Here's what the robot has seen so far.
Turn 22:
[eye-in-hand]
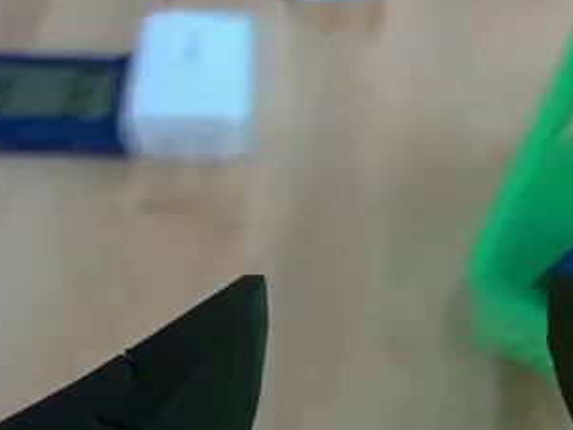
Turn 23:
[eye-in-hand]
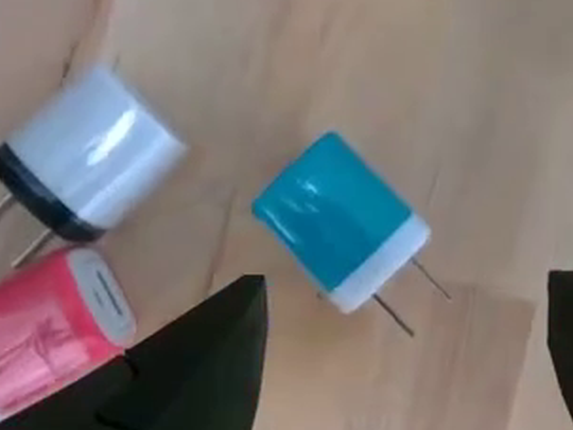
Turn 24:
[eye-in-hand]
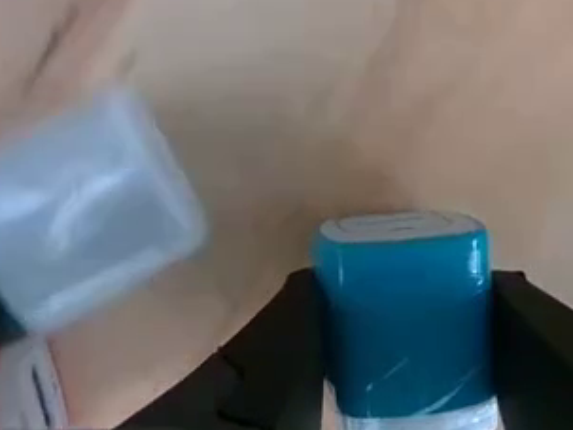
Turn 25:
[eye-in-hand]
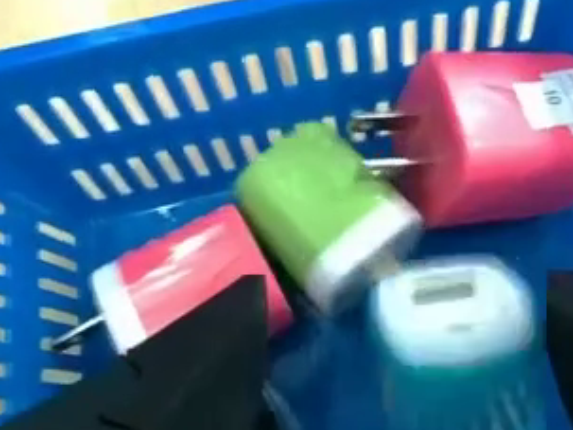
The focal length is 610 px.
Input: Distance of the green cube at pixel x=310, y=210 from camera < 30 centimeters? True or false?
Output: True
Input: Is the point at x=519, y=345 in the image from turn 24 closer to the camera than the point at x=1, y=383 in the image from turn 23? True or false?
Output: True
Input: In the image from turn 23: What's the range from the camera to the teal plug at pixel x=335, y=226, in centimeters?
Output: 14 centimeters
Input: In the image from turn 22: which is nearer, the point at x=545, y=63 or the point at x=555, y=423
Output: The point at x=555, y=423
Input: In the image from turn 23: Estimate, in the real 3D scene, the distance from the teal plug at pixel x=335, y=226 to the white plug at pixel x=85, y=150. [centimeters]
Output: 6 centimeters
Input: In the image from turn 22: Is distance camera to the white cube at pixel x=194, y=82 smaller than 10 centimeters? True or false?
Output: False
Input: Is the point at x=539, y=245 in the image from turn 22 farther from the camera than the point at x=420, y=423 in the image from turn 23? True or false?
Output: True
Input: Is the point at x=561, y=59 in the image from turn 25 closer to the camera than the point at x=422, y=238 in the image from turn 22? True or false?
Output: True
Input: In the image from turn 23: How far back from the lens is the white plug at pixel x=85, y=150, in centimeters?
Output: 15 centimeters
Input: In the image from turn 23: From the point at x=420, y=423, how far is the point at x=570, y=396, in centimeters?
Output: 8 centimeters
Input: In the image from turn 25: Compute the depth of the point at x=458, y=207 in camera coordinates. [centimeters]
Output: 13 centimeters
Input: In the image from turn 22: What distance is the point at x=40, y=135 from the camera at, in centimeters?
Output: 22 centimeters
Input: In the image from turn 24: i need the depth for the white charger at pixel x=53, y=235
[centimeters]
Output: 10 centimeters
